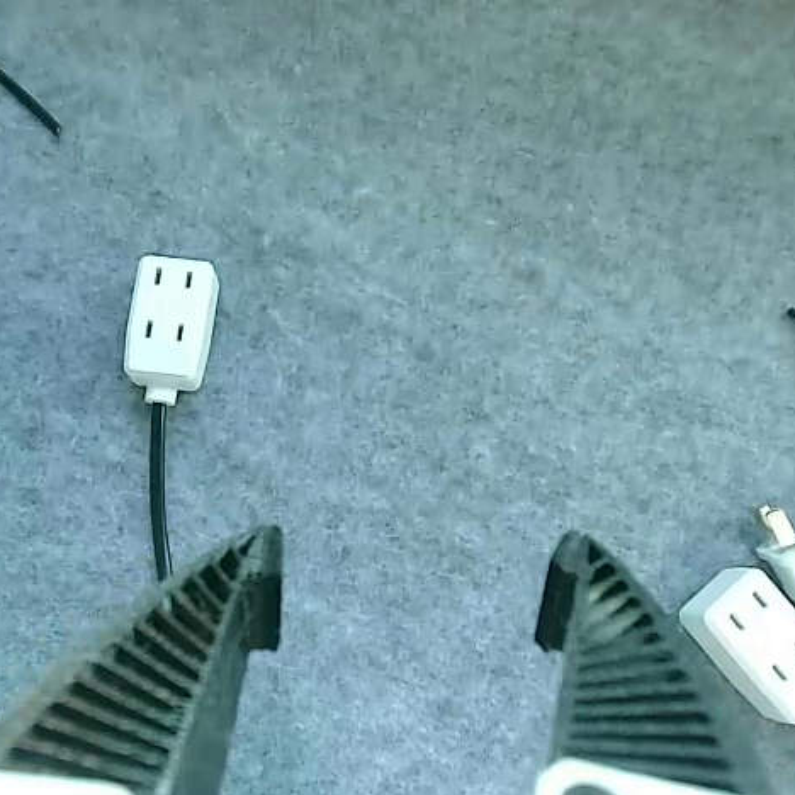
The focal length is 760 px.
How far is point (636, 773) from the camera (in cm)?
8.0
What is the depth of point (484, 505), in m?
0.294
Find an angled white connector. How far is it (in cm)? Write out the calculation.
Position in the image: (175, 293)
Edge pixels: (158, 401), (180, 258)
Apparent span = sqrt((180 - 158)^2 + (401 - 258)^2) = 145 px
Real span: about 5.6 cm
Distance = focal length * real span / apparent span = 760 * 5.6 / 145 = 29.4 cm
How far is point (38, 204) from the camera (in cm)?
32.1
